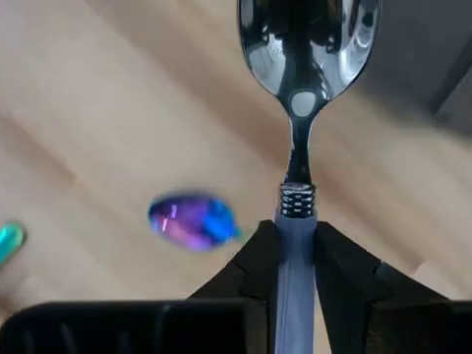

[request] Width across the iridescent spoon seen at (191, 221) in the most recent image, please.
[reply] 4cm.
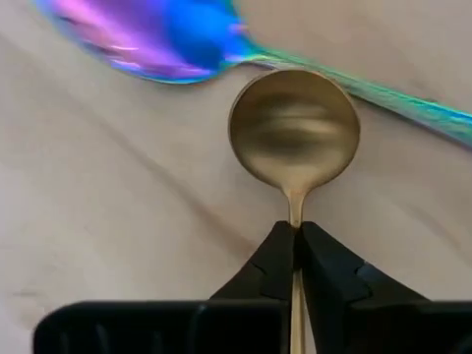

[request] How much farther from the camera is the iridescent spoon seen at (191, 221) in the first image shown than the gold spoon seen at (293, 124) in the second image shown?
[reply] 13cm.
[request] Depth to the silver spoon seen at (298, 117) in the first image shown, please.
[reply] 9cm.
